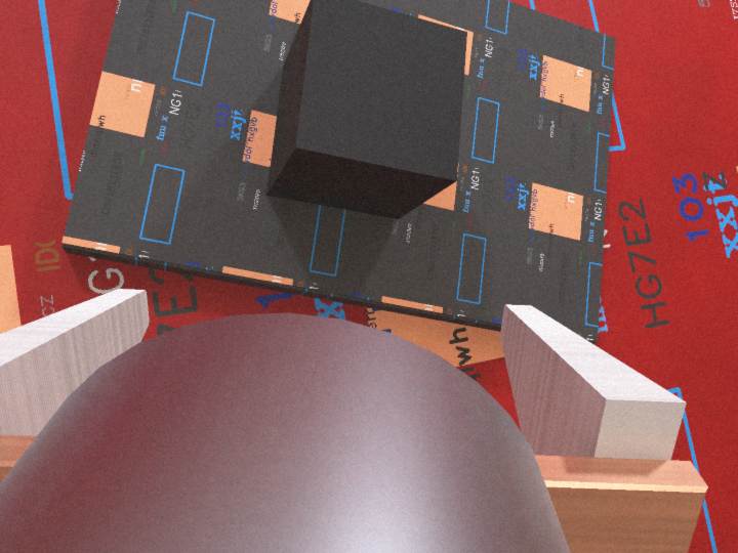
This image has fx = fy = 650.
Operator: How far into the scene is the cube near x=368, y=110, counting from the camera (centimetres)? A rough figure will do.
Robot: ~19 centimetres
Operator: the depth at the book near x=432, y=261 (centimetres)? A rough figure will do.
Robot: ~24 centimetres
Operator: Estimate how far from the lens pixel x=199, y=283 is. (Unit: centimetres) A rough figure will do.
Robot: ~22 centimetres
